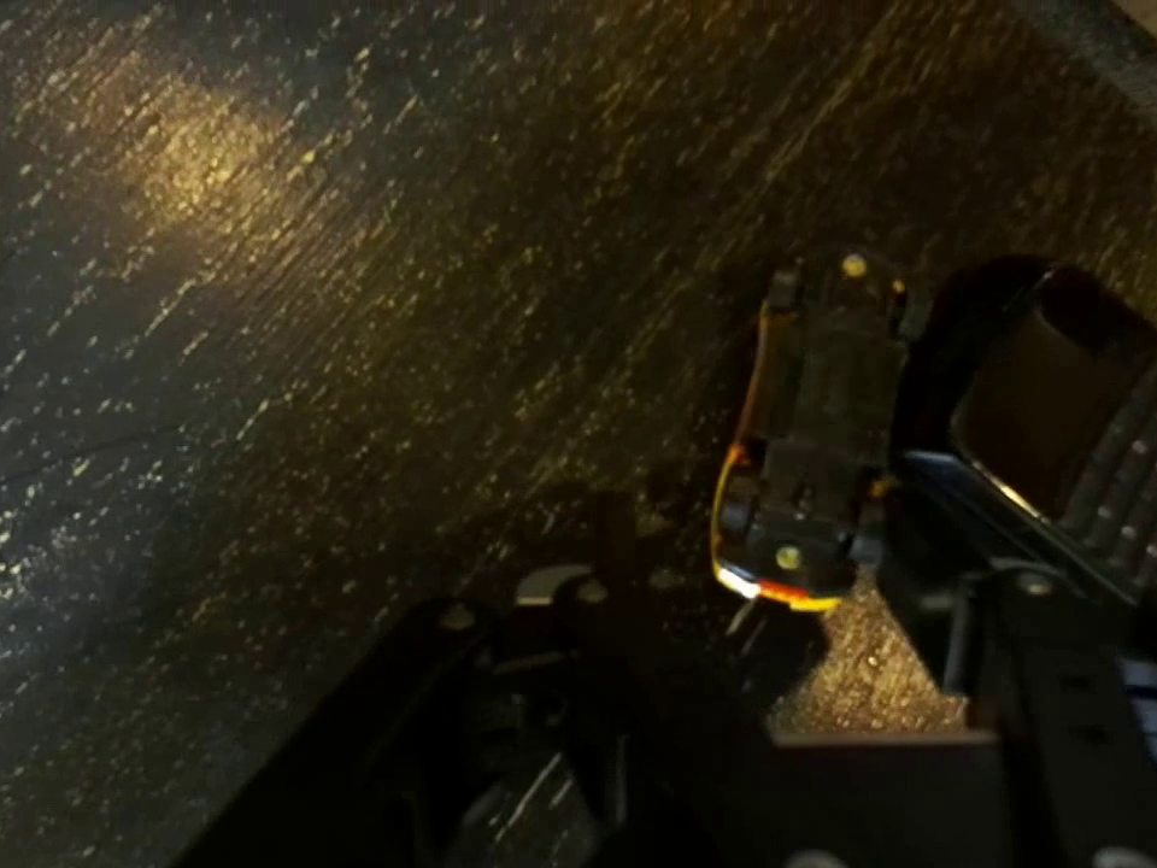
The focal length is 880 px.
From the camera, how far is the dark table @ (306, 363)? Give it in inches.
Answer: Roughly 6.6 in.
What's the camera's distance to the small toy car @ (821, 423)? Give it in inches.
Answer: 6.7 in.
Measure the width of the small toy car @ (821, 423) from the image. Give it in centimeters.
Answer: Maybe 2.8 cm.
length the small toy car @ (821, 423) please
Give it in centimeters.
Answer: Best guess, 7.1 cm.
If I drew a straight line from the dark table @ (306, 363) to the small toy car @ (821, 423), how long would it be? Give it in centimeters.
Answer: About 9.9 cm apart.
